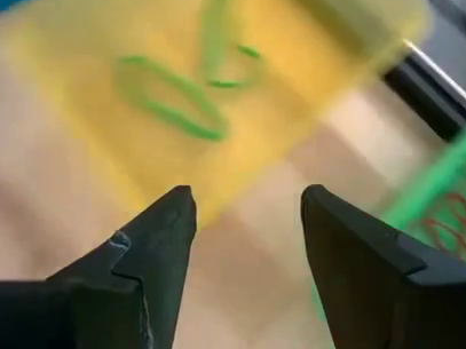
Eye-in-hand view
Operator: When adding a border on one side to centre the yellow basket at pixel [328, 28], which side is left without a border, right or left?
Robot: left
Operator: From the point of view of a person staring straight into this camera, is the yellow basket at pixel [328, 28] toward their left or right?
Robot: left
